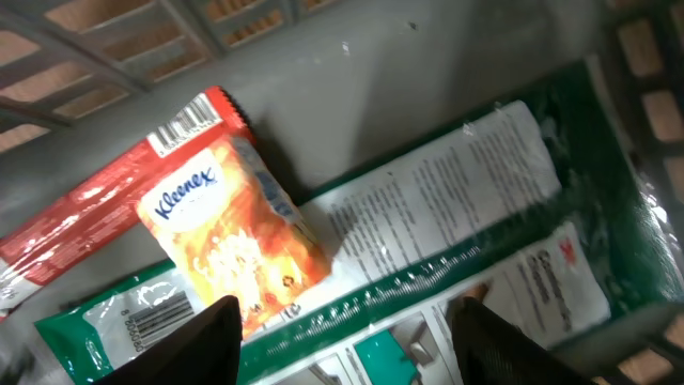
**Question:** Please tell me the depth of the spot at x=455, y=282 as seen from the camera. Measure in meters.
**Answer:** Depth: 0.175 m.

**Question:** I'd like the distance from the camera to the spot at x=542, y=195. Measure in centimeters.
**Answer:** Approximately 17.6 cm.

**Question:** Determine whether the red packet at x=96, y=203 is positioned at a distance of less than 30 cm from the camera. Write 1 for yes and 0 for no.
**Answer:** 1

